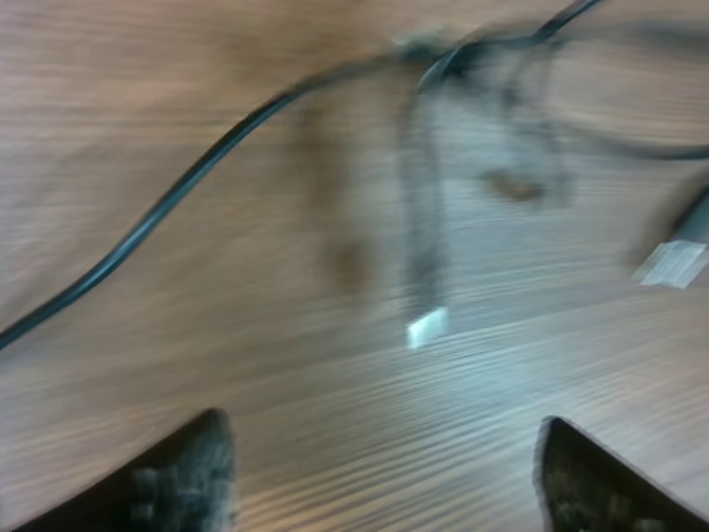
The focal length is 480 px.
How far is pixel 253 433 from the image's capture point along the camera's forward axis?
0.170 meters

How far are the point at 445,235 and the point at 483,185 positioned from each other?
0.084 ft

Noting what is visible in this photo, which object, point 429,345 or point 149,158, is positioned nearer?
point 149,158

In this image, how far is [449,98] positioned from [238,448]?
0.144 m

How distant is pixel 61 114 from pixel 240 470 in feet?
0.408

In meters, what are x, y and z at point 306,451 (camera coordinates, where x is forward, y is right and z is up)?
(0.182, -0.018, -0.070)

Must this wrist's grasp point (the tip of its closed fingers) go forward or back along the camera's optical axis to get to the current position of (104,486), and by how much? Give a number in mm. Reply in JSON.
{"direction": "back", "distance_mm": 30}

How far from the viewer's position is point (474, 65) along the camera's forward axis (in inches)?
6.73

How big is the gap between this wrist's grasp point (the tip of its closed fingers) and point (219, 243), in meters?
0.083

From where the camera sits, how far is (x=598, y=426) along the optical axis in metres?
0.263

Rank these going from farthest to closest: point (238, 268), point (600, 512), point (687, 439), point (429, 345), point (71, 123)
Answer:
point (687, 439)
point (429, 345)
point (238, 268)
point (71, 123)
point (600, 512)

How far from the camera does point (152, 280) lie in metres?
0.144

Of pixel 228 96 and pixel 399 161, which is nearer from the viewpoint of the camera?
pixel 228 96

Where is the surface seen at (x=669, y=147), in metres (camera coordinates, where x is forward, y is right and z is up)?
(0.229, 0.159, 0.060)

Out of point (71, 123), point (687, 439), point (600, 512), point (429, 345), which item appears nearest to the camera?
point (600, 512)

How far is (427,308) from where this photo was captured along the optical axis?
0.620ft

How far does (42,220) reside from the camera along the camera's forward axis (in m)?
0.129

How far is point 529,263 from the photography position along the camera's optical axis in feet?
0.679

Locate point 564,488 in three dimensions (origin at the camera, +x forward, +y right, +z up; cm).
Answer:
(7.8, 3.6, -3.8)

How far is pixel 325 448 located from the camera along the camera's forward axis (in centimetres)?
18.5

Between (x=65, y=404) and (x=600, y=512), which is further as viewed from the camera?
(x=65, y=404)

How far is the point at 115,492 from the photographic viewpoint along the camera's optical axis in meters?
0.063

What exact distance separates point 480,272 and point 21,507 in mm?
171

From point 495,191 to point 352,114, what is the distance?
2.70 inches

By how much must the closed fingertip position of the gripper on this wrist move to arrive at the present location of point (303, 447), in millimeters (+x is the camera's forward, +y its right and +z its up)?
(86, -25, -34)

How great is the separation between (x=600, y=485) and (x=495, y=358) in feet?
0.493

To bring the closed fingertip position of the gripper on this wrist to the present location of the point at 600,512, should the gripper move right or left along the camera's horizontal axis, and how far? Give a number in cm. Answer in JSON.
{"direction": "right", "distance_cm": 2.9}
